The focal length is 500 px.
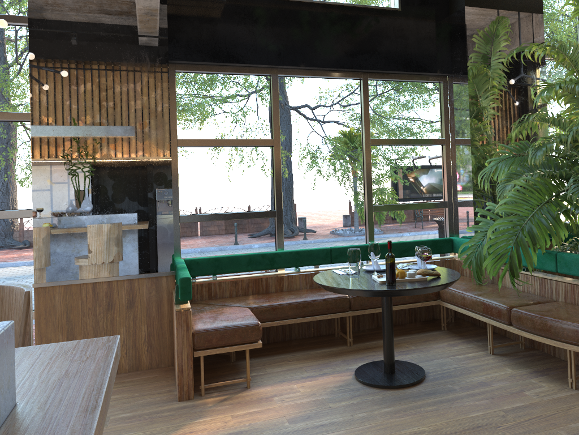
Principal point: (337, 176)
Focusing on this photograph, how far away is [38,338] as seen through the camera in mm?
3849

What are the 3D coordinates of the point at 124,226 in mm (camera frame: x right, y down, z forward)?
(-1734, 398, 4082)

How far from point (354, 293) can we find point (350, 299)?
118cm

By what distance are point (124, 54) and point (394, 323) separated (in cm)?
357

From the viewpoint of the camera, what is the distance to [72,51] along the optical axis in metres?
4.00

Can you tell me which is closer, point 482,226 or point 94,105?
point 94,105

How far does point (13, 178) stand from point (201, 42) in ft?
6.45

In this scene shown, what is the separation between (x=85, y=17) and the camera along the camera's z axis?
4.04m

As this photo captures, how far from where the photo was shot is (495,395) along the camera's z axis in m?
3.36

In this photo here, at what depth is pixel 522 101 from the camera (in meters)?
5.47

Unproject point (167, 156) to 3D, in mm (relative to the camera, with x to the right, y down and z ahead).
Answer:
(-1425, -178, 4215)

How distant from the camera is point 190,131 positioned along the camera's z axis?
4710 mm

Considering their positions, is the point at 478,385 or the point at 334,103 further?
the point at 334,103

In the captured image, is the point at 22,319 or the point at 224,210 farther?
the point at 224,210

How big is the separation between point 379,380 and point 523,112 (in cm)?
334

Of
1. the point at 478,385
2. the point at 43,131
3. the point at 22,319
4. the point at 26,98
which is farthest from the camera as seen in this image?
the point at 26,98

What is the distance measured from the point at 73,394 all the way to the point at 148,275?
3.37 meters

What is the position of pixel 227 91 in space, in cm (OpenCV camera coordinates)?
(-106, -83, 484)

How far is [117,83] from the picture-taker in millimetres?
4101

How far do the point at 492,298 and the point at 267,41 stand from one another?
3.10m

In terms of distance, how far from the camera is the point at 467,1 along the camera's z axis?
5.28 meters

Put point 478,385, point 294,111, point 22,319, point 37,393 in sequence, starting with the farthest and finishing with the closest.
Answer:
point 294,111
point 478,385
point 22,319
point 37,393

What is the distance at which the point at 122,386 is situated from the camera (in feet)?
12.3
